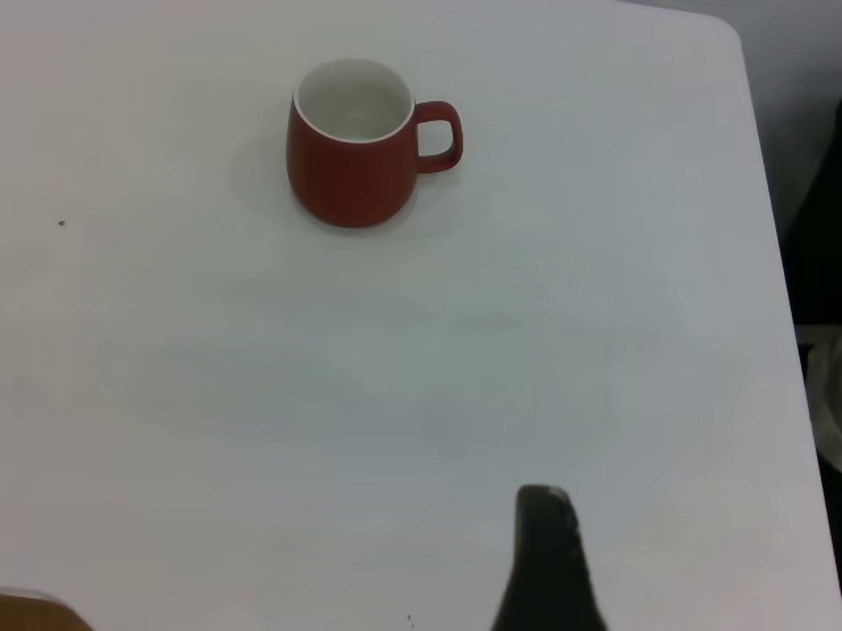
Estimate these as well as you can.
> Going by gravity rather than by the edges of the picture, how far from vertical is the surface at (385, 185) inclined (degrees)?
4°
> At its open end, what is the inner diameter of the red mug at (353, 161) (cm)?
7 cm
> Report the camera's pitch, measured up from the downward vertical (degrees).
31°
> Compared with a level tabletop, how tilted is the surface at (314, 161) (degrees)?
84°
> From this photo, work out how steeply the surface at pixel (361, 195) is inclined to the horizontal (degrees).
84°
